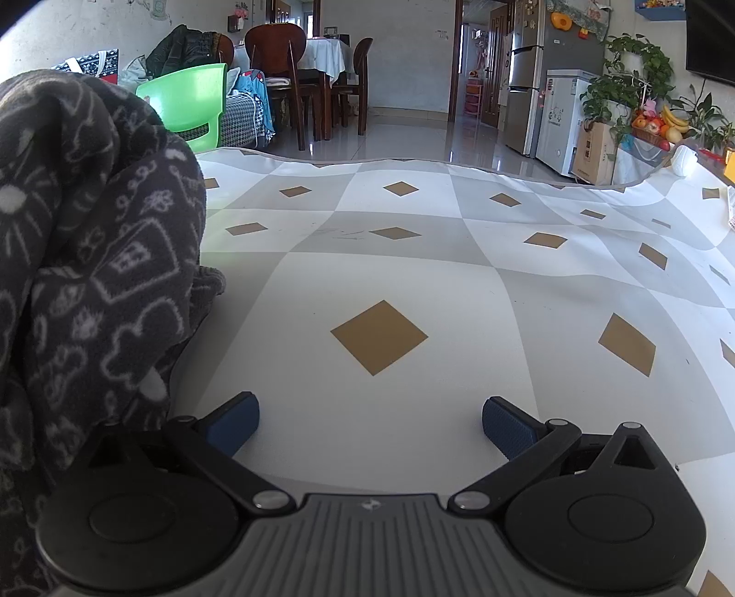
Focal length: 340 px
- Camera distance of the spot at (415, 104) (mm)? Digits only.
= 3720
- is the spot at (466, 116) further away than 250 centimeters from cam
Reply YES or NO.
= YES
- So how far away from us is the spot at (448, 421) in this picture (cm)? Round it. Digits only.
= 15
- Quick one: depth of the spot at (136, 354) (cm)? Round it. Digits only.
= 10
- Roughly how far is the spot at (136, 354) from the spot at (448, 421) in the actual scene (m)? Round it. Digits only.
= 0.13
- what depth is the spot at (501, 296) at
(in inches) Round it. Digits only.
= 9
